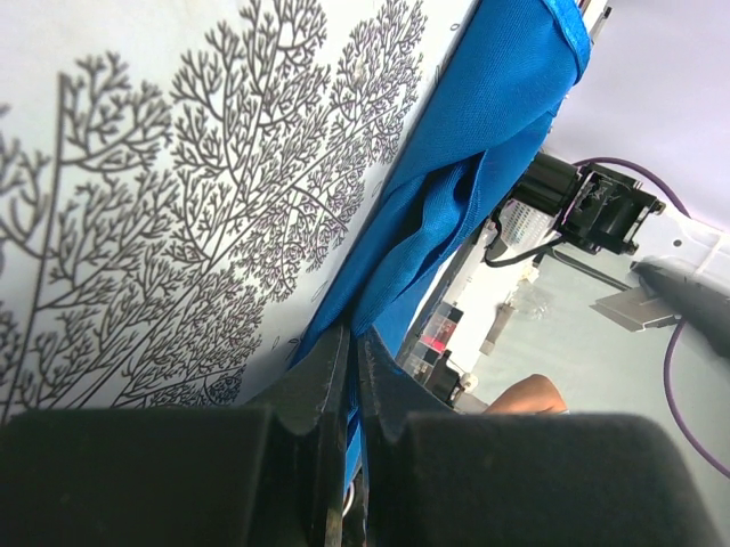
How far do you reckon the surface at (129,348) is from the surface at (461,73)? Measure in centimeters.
10.8
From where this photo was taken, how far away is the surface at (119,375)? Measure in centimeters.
6.5
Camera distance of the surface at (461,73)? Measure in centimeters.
12.2
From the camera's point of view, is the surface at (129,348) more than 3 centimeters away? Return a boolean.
true
